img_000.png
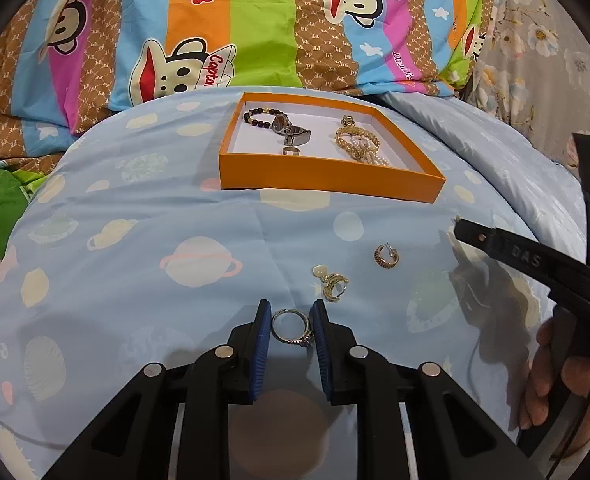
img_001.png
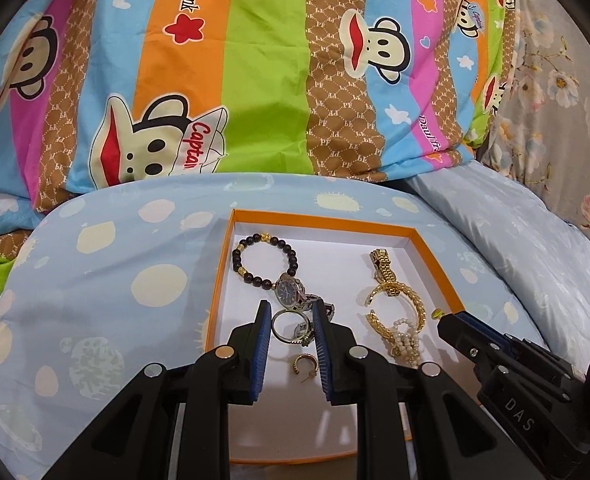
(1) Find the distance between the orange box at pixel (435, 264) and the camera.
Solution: 22.0 cm or so.
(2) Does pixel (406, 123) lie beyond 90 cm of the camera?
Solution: No.
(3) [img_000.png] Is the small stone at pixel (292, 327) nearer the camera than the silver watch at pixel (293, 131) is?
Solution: Yes.
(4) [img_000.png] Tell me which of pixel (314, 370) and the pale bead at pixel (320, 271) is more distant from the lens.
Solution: That's the pale bead at pixel (320, 271).
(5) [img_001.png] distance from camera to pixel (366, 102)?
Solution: I'd estimate 40.0 cm.
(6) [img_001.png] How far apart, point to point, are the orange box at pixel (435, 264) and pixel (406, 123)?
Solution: Somewhere around 35.2 cm.
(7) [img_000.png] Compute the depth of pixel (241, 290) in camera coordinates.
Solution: Its depth is about 13.3 cm.
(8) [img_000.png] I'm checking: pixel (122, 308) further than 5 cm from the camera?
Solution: Yes.
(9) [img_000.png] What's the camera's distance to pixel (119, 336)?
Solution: About 10.0 cm from the camera.
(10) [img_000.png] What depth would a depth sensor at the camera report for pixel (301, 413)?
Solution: That's 9.3 cm.
